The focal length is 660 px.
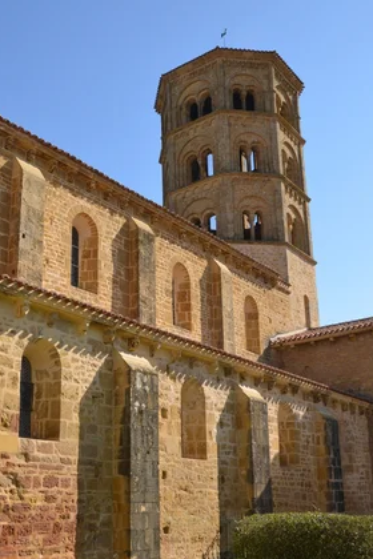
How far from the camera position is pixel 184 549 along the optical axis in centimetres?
1240

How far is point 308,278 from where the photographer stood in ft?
88.6

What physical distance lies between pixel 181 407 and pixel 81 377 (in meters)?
3.41

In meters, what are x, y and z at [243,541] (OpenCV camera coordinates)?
(1.07, 4.92, 12.08)

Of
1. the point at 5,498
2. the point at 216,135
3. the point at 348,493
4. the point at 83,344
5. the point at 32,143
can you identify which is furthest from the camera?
the point at 216,135

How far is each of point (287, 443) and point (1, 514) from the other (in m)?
9.43

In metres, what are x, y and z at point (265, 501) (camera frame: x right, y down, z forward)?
(1.80, 5.02, 14.62)

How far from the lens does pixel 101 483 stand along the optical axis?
1100 centimetres

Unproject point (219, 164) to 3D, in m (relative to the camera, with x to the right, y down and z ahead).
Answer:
(1.29, -4.57, 26.57)

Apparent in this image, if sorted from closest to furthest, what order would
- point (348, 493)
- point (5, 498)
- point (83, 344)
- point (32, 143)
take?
point (5, 498), point (83, 344), point (32, 143), point (348, 493)

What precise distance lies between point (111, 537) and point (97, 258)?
6994mm

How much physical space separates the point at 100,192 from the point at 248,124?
12.8 metres

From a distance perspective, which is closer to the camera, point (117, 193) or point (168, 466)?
point (168, 466)

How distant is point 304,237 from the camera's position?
1093 inches

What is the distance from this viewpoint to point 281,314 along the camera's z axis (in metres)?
23.8

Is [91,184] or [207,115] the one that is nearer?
[91,184]

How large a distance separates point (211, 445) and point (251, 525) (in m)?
2.20

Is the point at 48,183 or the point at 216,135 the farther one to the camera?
the point at 216,135

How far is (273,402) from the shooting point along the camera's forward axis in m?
16.6

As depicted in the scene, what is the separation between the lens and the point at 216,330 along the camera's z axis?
19.8m

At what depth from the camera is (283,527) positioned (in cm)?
1154

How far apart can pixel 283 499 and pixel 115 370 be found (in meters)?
6.61

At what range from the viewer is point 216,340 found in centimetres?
1965
